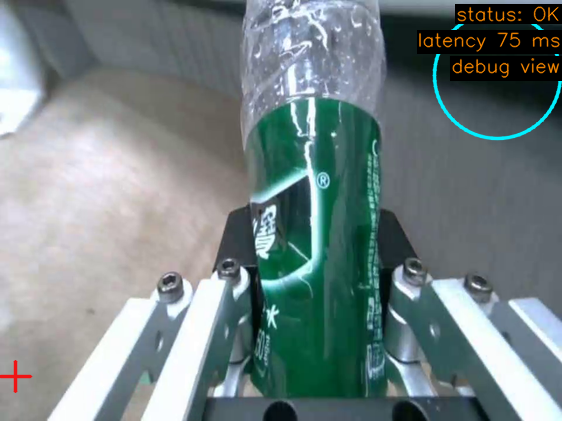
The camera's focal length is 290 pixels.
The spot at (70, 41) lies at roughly 669 millimeters from the camera.
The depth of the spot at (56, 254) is 482 millimeters.
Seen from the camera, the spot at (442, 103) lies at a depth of 242 millimeters.
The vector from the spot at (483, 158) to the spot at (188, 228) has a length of 407 millimeters.
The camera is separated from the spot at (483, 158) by 250 millimeters.
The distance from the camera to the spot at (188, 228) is 474 millimeters.
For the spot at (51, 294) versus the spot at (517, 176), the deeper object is the spot at (51, 294).
